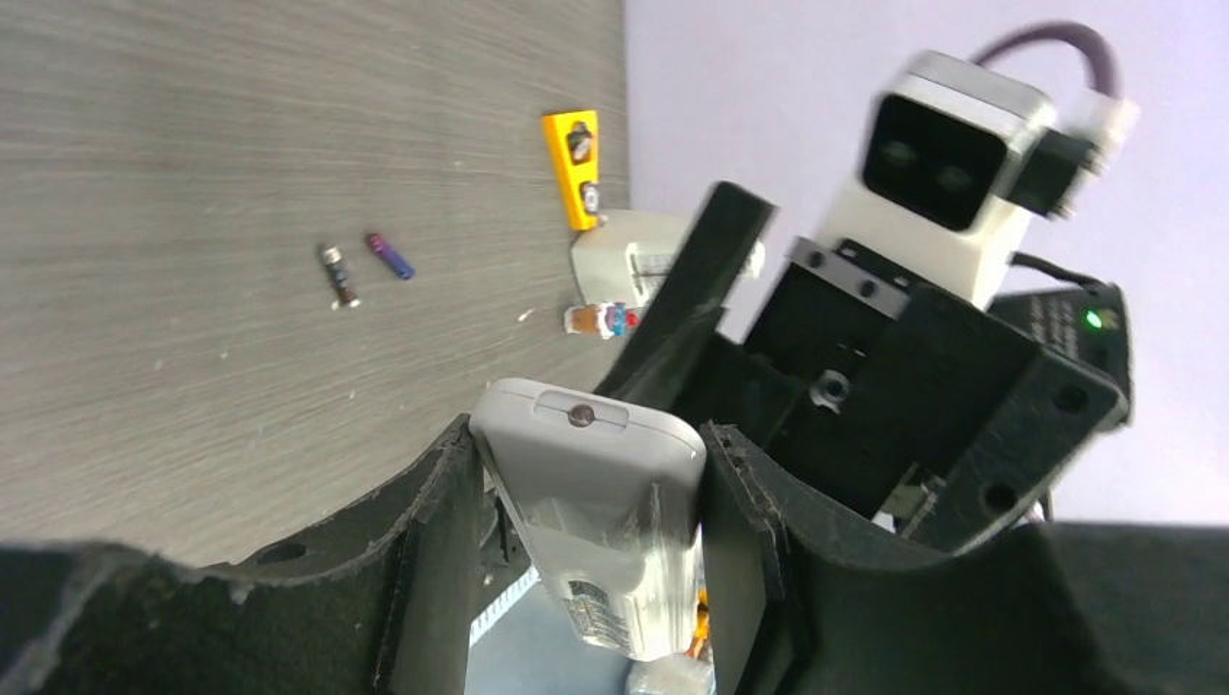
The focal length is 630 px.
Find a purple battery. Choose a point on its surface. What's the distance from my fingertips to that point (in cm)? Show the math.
Where the fingertips would meet: at (601, 426), depth ≈ 14.9 cm
Purple battery: at (377, 242), depth ≈ 43.4 cm
Forward = object depth − fingertip depth = 43.4 − 14.9 = 28.5 cm
Right of the fingertips ≈ -16.2 cm
Down from the fingertips ≈ -9.2 cm
Total distance = √(forward² + right² + down²) = √(28.5² + (-16.2)² + (-9.2)²) = 34.0 cm
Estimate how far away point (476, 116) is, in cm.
53.9
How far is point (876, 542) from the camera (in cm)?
7.3
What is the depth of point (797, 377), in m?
0.224
